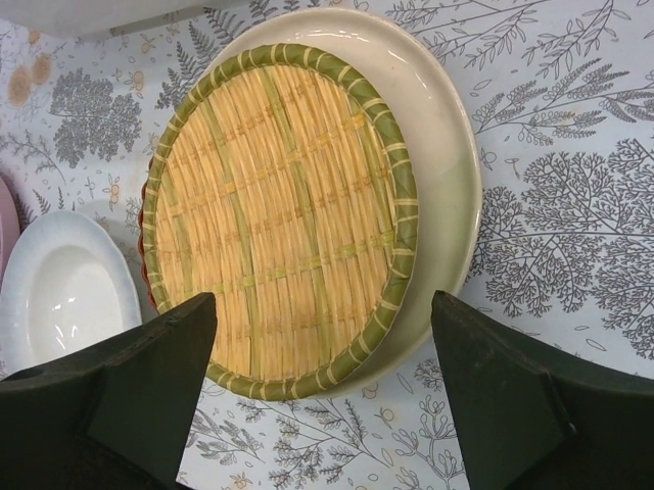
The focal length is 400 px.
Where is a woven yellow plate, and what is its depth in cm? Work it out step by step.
Pixel: (280, 199)
Endpoints: (279, 44), (279, 399)
Span in the image = 399 - 44 = 355 px
True span ≈ 17.0 cm
Depth = focal length * true span / span in the image = 400 * 17.0 / 355 = 19.2 cm
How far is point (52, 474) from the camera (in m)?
0.066
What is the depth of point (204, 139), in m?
0.232
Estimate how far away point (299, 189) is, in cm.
20.2
